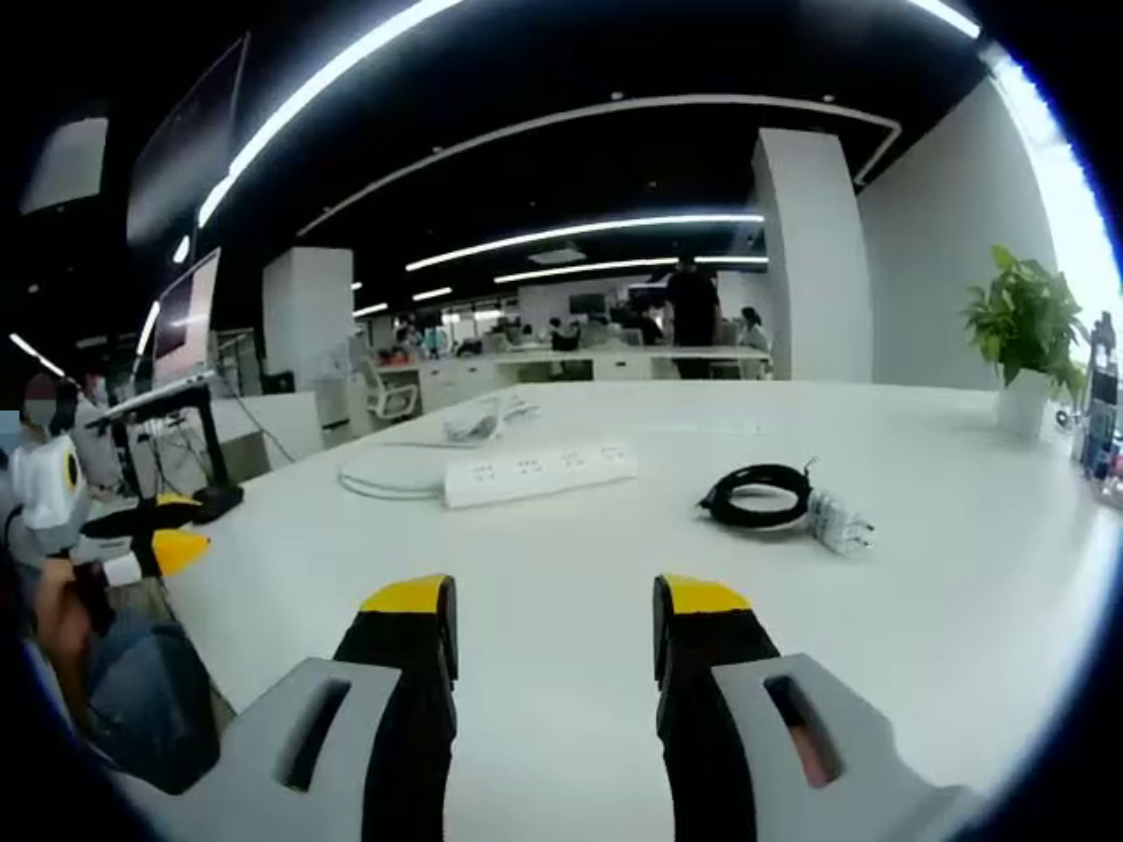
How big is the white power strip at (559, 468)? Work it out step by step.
Actual size ≈ 19.9 cm
Endpoints: (444, 486), (634, 458)
Size in the image = √((634 − 444)² + (486 − 458)²) = 192 px
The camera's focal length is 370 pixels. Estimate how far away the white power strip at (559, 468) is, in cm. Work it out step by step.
Distance = focal length × actual size ÷ size in the image = 370 × 19.9 ÷ 192 = 38.3 cm
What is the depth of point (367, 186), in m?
2.868
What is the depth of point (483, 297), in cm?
503.7
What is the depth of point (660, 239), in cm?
465.3
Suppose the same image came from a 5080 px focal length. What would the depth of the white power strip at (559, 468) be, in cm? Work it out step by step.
Distance = focal length × actual size ÷ size in the image = 5080 × 19.9 ÷ 192 = 526.5 cm
